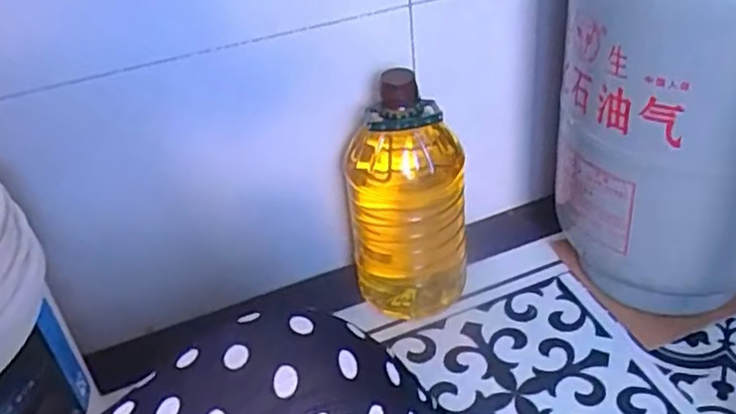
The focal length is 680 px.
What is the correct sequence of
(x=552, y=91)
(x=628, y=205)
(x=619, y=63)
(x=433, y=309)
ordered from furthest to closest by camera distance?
(x=552, y=91)
(x=433, y=309)
(x=628, y=205)
(x=619, y=63)

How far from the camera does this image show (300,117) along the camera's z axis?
0.937m

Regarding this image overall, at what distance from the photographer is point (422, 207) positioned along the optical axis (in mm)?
863

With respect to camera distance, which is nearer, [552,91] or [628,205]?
[628,205]

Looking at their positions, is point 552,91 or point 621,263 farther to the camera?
point 552,91

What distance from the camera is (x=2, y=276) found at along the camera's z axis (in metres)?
0.610

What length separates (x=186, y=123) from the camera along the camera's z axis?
0.905 meters

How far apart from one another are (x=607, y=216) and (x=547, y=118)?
0.401 m

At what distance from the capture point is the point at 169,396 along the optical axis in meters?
0.353

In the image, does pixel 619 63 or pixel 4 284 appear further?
pixel 619 63

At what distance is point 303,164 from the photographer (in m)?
0.986

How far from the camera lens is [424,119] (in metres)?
0.783

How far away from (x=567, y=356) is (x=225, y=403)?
0.648 m

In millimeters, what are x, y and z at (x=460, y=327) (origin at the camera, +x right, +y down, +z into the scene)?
(129, 167, 948)

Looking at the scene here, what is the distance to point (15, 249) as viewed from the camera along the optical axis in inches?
24.55

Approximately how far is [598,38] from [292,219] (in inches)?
20.59

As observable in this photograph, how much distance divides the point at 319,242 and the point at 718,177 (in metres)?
0.568

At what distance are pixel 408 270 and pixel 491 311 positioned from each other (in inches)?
5.71

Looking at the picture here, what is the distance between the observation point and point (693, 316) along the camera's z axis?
89.2cm

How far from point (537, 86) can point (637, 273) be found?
0.377 m

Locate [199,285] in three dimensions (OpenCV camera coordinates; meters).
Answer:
(-0.263, 0.122, 1.087)

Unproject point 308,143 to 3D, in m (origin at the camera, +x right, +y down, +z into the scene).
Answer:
(-0.083, -0.090, 0.964)

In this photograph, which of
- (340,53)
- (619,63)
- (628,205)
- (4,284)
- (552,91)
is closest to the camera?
(4,284)
